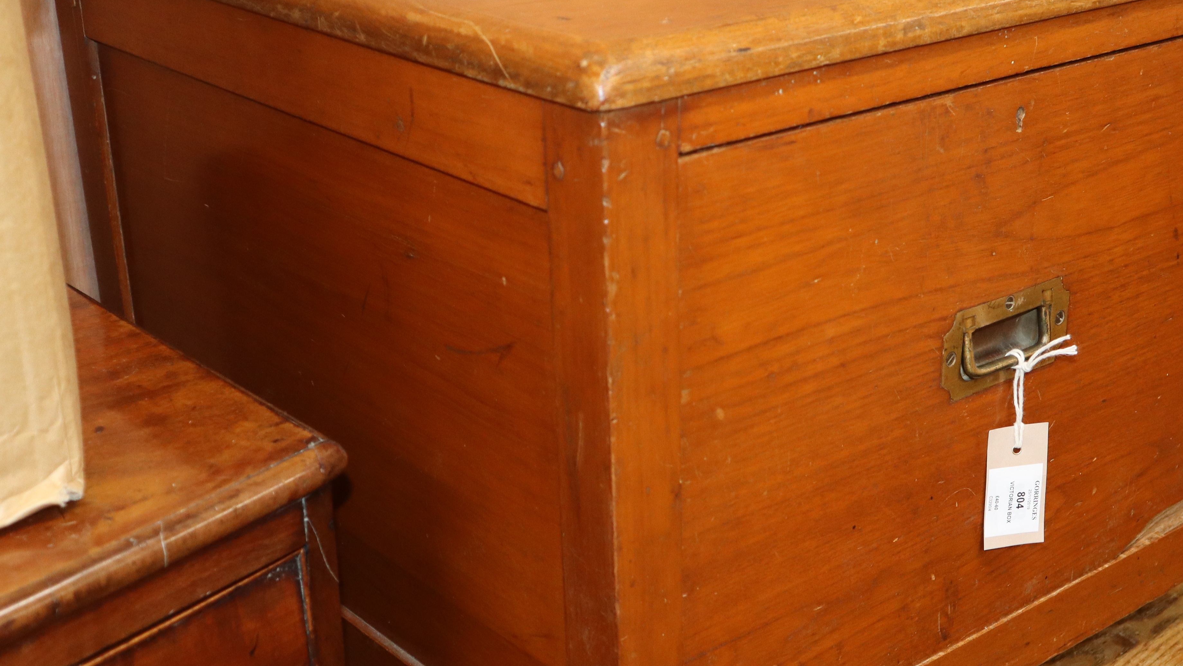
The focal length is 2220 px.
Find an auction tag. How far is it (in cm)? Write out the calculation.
Pixel: (1015, 488)
Endpoints: (1008, 547), (1024, 424)
Size in the image = sqrt((1024 - 1008)**2 + (547 - 424)**2) = 124 px
Actual size ~ 7.7 cm
Distance = focal length * actual size / size in the image = 2220 * 7.7 / 124 = 137.9 cm
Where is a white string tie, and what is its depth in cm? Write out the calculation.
Pixel: (1023, 371)
Endpoints: (1013, 450), (1047, 342)
Size in the image = sqrt((1047 - 1013)**2 + (450 - 342)**2) = 113 px
Actual size ~ 6.9 cm
Distance = focal length * actual size / size in the image = 2220 * 6.9 / 113 = 135.6 cm
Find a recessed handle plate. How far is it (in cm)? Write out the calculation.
Pixel: (1001, 335)
Endpoints: (941, 378), (1066, 289)
Size in the image = sqrt((1066 - 941)**2 + (378 - 289)**2) = 153 px
Actual size ~ 9.3 cm
Distance = focal length * actual size / size in the image = 2220 * 9.3 / 153 = 134.9 cm
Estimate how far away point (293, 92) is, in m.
1.281
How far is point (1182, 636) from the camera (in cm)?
157.7
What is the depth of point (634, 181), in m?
1.114
